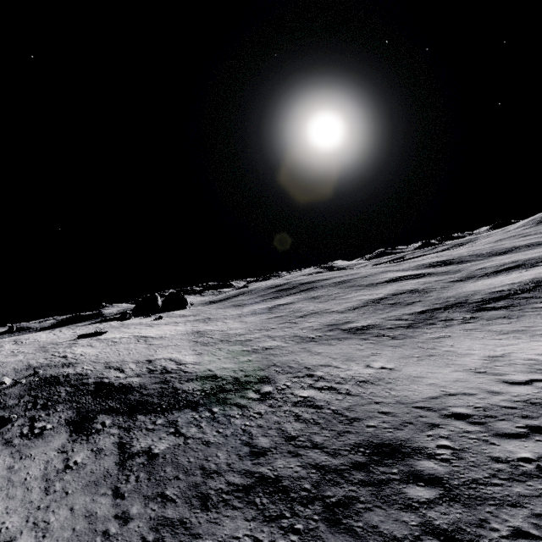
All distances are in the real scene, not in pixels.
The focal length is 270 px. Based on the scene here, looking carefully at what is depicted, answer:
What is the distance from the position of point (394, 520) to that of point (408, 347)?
17.0 meters

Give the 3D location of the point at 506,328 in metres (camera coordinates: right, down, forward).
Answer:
(20.32, 4.92, 23.34)

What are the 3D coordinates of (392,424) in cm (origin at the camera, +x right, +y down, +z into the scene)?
(633, 801, 1412)

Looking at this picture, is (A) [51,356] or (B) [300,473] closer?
(B) [300,473]

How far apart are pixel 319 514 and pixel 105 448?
14.9m

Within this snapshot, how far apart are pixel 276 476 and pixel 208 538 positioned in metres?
3.51

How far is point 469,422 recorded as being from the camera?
12898 millimetres

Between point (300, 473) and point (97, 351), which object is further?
point (97, 351)

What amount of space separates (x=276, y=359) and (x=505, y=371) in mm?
17975

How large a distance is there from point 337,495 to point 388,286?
2110 inches

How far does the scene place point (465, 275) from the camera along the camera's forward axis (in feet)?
172

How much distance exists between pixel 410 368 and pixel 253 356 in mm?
16087

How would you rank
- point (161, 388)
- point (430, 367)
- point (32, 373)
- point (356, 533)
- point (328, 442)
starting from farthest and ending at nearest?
point (32, 373)
point (161, 388)
point (430, 367)
point (328, 442)
point (356, 533)

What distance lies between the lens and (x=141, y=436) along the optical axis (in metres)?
18.4

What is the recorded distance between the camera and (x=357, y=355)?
24812 mm

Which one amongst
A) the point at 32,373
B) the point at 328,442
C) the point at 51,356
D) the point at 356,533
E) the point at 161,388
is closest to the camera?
the point at 356,533

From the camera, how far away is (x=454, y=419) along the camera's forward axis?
13344 mm

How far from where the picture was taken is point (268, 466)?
13.4 meters

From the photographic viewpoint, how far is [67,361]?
33.0 meters

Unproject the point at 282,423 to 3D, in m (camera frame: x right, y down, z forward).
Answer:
(0.70, 9.35, 16.58)

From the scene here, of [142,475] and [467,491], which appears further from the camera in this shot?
[142,475]

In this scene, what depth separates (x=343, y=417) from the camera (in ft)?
51.9

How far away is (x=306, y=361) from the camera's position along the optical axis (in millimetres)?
25781
